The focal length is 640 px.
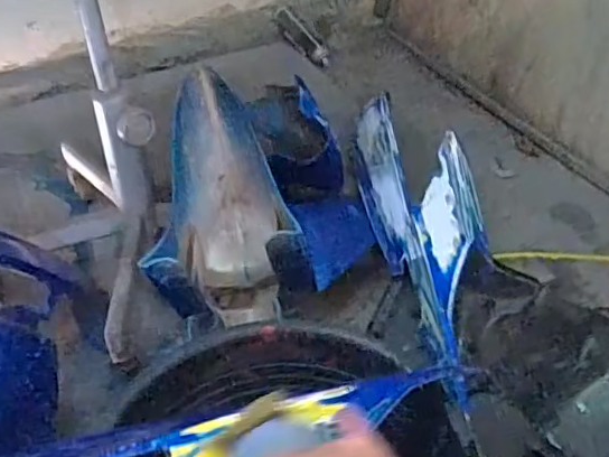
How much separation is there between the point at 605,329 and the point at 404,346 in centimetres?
26.9

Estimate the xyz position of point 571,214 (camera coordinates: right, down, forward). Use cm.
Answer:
(48.4, -2.5, 116.3)

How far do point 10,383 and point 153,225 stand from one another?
35.7 centimetres

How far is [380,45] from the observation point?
1.760 meters

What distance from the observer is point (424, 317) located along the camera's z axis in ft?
2.672

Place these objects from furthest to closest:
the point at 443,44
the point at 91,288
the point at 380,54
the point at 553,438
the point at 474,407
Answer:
the point at 380,54 → the point at 443,44 → the point at 91,288 → the point at 474,407 → the point at 553,438

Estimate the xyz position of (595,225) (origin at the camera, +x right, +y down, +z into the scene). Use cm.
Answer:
(50.7, -0.5, 112.0)

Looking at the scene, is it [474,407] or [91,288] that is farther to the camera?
[91,288]

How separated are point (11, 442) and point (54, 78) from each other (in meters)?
1.258

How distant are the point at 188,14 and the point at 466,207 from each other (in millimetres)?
1087

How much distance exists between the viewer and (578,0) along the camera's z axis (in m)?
1.184

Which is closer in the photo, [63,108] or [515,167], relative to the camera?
[515,167]

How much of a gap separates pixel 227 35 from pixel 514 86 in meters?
0.783

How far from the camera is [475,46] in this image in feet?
4.773

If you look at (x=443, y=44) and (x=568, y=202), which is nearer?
(x=568, y=202)

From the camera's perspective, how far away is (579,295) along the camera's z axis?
102.7 cm

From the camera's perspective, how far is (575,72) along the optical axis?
4.017 feet

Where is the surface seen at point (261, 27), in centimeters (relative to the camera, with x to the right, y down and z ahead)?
(-11.7, -54.5, 173.9)

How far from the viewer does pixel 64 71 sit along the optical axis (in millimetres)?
1691

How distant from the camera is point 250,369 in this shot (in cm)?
64.3

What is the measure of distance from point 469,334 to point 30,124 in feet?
3.863

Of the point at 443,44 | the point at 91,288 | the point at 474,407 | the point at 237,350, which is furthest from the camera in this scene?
the point at 443,44

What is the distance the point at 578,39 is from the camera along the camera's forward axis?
120.5 centimetres
